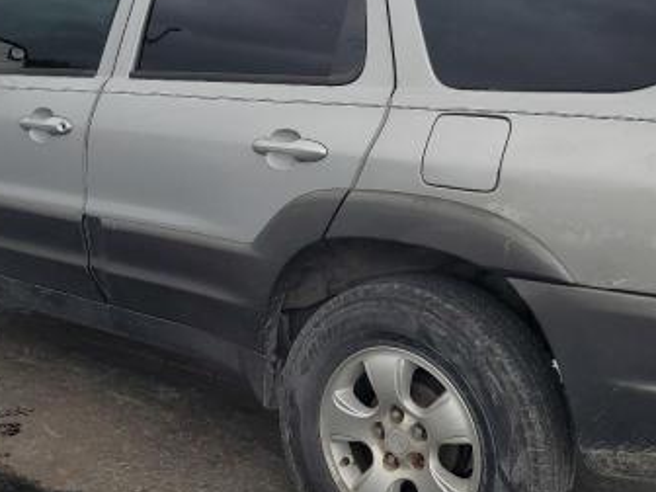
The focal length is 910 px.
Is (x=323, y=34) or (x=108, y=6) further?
(x=108, y=6)

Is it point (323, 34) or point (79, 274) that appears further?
point (79, 274)

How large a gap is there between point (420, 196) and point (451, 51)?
1.26 feet

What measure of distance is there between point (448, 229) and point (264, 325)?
75 centimetres

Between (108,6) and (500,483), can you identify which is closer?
(500,483)

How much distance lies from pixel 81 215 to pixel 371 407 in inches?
48.5

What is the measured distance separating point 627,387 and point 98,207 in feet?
5.81

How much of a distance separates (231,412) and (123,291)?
0.75 meters

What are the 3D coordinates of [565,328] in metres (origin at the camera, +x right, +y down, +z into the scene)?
(0.55, 0.19, 2.11)

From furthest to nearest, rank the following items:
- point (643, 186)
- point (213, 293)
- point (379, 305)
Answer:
point (213, 293)
point (379, 305)
point (643, 186)

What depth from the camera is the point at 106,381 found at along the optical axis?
3757 millimetres

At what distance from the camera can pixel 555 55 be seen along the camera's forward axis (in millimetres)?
2134

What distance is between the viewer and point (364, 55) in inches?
96.1

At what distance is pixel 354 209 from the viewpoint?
7.78ft

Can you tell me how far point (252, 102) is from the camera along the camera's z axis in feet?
8.59

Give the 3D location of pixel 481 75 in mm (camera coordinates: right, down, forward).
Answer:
(383, -427, 2241)

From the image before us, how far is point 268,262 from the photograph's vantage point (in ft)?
8.54

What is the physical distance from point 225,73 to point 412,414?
116 cm

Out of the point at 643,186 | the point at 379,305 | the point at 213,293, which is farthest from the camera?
the point at 213,293

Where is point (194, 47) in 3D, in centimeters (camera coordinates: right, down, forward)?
(-42, -62, 283)

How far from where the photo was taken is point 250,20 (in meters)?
2.72

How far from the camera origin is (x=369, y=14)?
244 cm

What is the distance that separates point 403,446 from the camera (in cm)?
240
